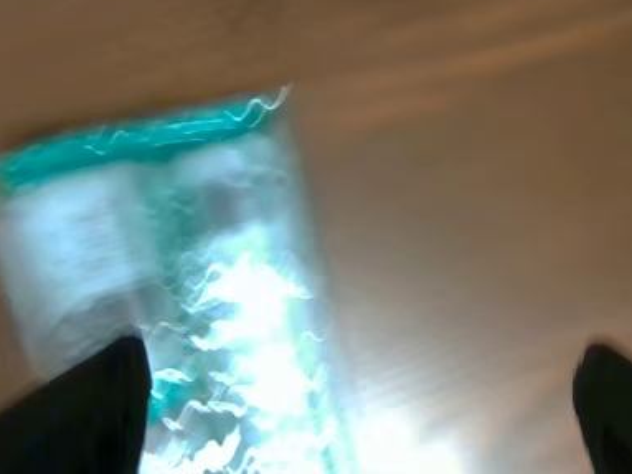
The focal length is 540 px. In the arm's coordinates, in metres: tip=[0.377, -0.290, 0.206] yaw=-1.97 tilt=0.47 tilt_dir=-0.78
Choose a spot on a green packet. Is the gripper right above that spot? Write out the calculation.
Green packet: at (147, 225)
Spot straight below the gripper: (297, 228)
Gap right in the picture: about -0.077 m
Gap up in the picture: about 0.003 m
Picture right, in the arm's axes = (cos(yaw), sin(yaw)) = (cos(-1.97), sin(-1.97)) = (-0.389, -0.921)
Picture up, in the arm's axes = (-sin(yaw), cos(yaw)) = (0.921, -0.389)
Move = gap right * picture right + gap up * picture up = -0.077 * (-0.389, -0.921) + 0.003 * (0.921, -0.389) = (0.033, 0.070) m
New position = tip + move = (0.377, -0.290) + (0.033, 0.070) = (0.410, -0.220) m
Distance to move = sqrt(0.033^2 + 0.070^2) = 0.077 m
Lined up (within 0.02 m)? 0.077 >= 0.02, so no
